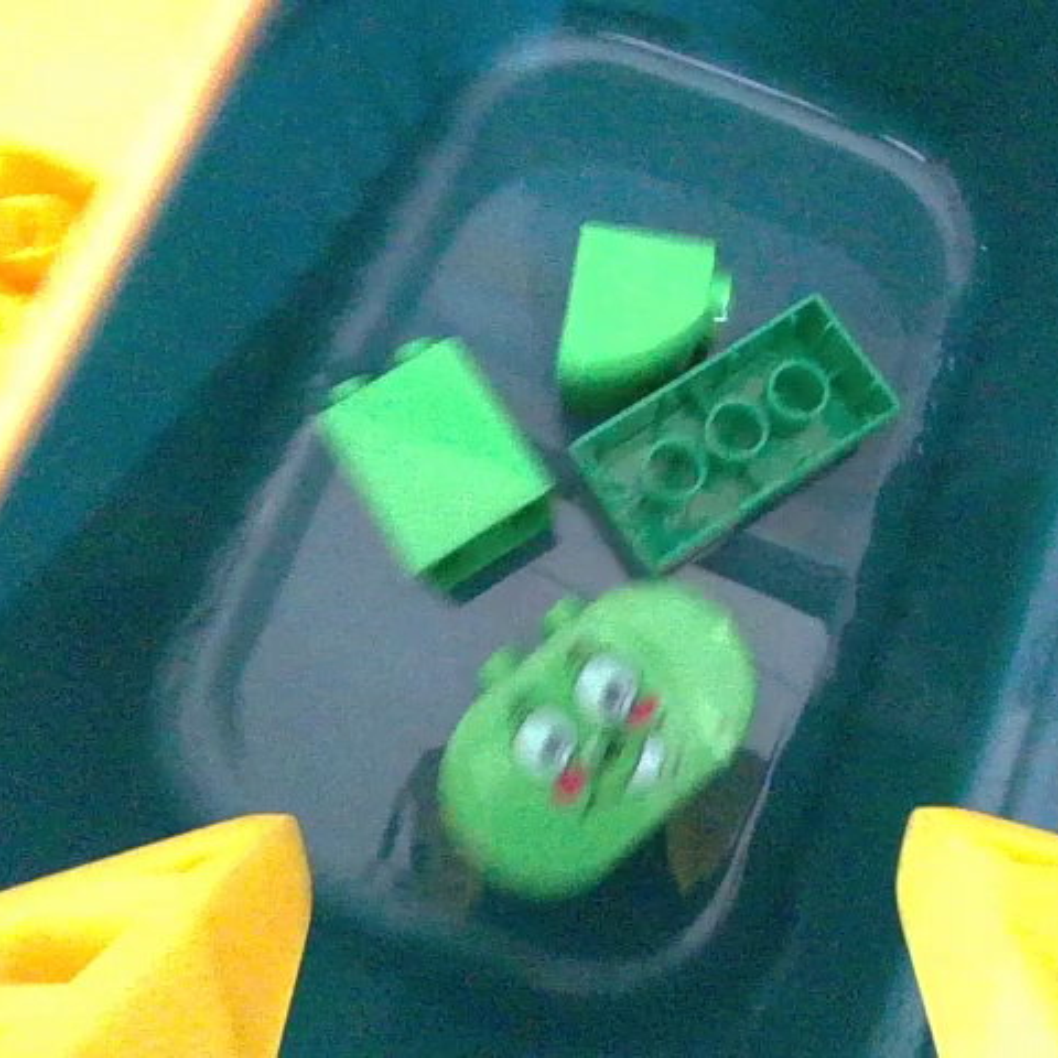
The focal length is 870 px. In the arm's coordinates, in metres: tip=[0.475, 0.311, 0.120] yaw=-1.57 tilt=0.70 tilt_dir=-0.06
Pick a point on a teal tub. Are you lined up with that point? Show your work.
Teal tub: pixel (1039, 331)
Spot straight below the gripper: (583, 811)
Gap right in the image ≈ 0.088 m
Gap up in the image ≈ 0.089 m
Image right, in the arm's axes = (cos(yaw), sin(yaw)) = (cos(-1.57), sin(-1.57)) = (0.001, -1.000)
Image up, in the arm's axes = (-sin(yaw), cos(yaw)) = (1.000, 0.001)
Move = gap right × image right + gap up × image up = 0.088 × (0.001, -1.000) + 0.089 × (1.000, 0.001) = (0.089, -0.088) m
New position = tip + move = (0.475, 0.311) + (0.089, -0.088) = (0.564, 0.223) m
Length of the move = √(0.089² + (-0.088)²) = 0.125 m
Lined up (within 0.02 m)? 0.125 ≥ 0.02, so no
